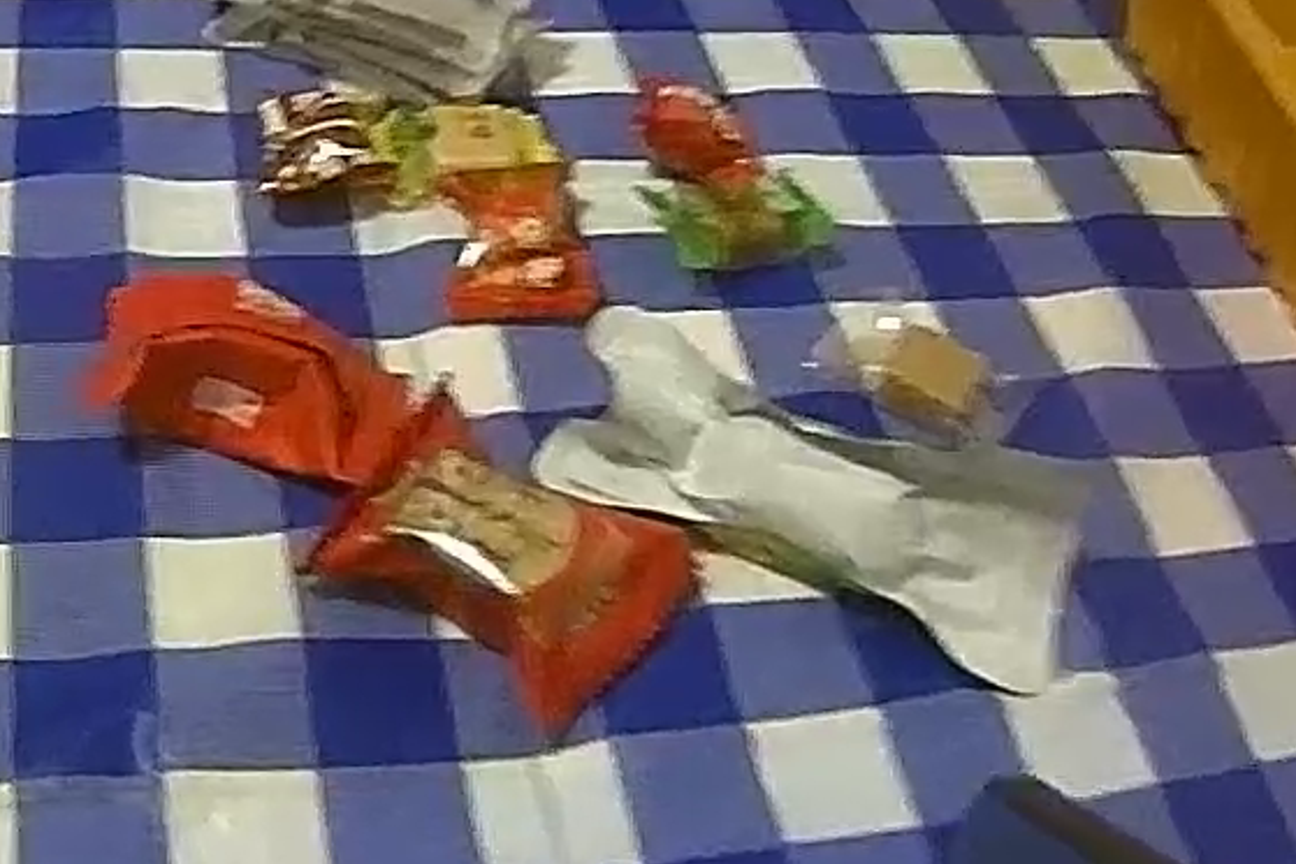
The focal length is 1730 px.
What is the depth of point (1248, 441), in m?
0.394
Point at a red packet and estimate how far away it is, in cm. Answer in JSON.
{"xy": [552, 582], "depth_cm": 32.3}
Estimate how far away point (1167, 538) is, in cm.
36.9
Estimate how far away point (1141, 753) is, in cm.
32.7
